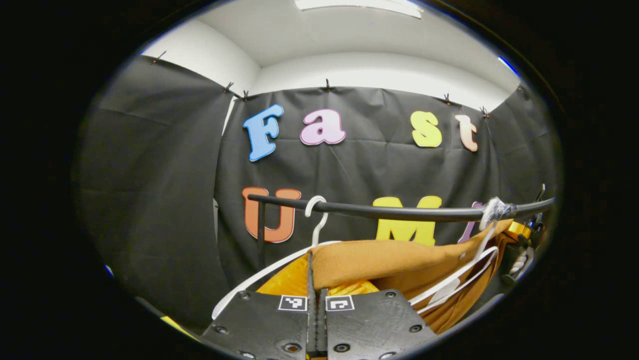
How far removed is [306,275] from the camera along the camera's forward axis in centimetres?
9.8

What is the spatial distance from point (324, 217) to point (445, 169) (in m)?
0.673

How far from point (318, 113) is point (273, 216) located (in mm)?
589

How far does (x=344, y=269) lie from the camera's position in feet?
0.329

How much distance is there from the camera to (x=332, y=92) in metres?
0.742

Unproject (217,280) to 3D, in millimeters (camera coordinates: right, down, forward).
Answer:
(-570, 598, 571)

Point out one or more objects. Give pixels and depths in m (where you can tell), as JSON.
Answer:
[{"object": "white plastic hanger", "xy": [324, 217]}, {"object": "black metal rail", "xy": [399, 212], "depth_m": 0.154}, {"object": "mustard-brown cloth garment", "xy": [379, 260], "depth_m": 0.111}]

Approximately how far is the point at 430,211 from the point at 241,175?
2.625 feet

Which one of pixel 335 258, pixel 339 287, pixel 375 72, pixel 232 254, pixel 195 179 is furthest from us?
pixel 375 72

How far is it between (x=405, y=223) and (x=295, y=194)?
48.8 centimetres

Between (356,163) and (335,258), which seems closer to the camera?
(335,258)

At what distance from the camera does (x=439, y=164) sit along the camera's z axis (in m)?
0.599

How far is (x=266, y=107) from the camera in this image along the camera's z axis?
760 mm

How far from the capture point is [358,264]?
0.106 meters

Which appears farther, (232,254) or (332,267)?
(232,254)

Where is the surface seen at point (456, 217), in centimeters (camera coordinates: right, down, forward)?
(13.2, 3.9, 11.6)

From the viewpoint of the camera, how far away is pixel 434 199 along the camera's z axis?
1.913 ft

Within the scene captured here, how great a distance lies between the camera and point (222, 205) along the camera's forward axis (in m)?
0.711
